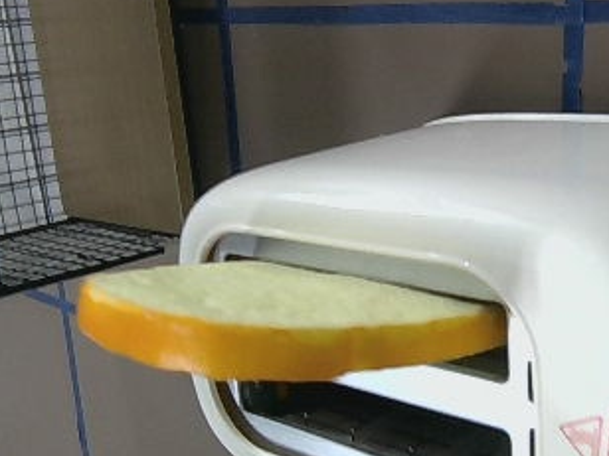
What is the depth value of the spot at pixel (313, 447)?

I'd estimate 34.7 centimeters.

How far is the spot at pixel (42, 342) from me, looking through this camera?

85.4 centimeters, roughly.

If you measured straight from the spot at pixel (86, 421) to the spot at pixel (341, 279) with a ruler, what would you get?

59.7 centimeters or so.

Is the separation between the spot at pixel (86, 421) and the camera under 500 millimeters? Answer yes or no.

No

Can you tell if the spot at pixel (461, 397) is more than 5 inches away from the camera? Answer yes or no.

Yes

